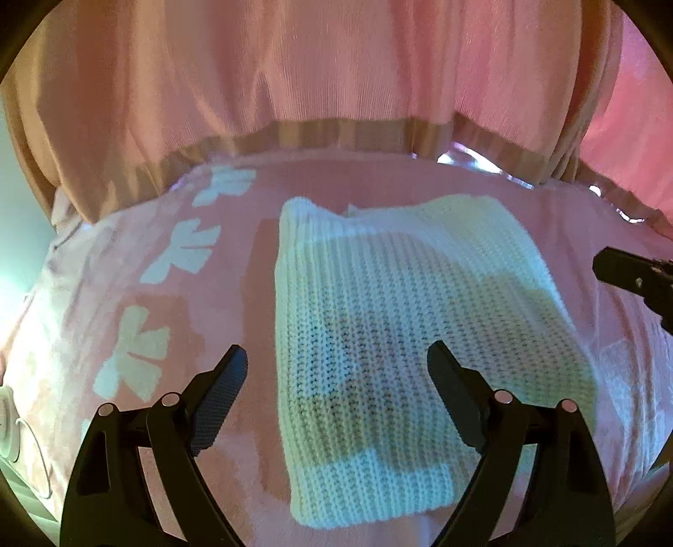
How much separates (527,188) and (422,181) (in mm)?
229

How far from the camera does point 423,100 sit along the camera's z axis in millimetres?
319

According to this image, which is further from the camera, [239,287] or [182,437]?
[239,287]

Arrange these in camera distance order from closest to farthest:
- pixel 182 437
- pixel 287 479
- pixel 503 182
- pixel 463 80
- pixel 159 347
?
pixel 182 437
pixel 287 479
pixel 159 347
pixel 463 80
pixel 503 182

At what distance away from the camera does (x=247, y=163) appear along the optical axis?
373 millimetres

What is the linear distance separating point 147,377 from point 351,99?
42.2 cm

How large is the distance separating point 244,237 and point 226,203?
8.3cm

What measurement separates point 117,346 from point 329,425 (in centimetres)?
23.2

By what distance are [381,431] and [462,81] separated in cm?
45.8

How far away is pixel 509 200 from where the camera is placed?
1.101 ft

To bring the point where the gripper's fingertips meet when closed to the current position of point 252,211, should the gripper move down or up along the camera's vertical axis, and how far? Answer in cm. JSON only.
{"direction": "up", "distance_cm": 11.5}

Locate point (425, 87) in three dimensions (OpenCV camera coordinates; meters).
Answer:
(0.139, -0.285, 0.300)

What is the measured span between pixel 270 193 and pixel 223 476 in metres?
0.33

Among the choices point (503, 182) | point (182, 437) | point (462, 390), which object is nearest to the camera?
point (182, 437)

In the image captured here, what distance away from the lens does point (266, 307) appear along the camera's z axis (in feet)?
0.72

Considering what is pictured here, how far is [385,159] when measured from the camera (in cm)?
38.6

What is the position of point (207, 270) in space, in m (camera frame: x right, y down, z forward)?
(-0.135, -0.005, 0.250)

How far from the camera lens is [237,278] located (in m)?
0.24

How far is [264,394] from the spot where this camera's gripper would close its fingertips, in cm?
8.3

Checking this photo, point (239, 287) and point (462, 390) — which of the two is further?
point (239, 287)

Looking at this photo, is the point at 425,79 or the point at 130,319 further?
the point at 425,79

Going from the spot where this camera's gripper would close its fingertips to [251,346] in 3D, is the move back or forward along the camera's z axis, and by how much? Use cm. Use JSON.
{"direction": "forward", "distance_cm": 6.5}

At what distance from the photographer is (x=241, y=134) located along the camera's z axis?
0.33m

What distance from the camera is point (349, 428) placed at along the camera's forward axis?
0.12 m

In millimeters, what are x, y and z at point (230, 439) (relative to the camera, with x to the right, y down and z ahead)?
(-74, 117, 146)

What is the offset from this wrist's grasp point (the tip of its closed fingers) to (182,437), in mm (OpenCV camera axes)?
(-43, 12, -77)

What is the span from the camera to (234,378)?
0.10 metres
